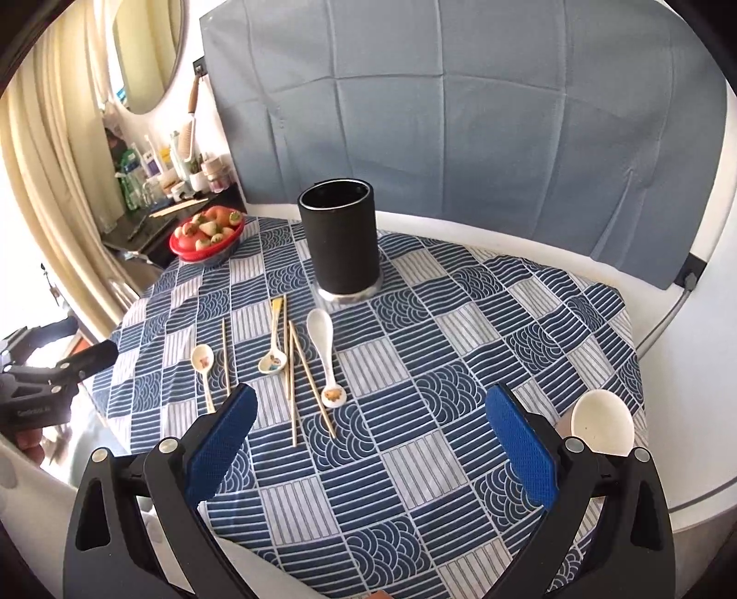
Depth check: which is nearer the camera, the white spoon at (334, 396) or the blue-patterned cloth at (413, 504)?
the blue-patterned cloth

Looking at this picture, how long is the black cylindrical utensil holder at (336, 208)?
191 mm

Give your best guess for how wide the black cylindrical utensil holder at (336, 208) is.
98 mm

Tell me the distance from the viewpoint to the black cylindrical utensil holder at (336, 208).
332 mm

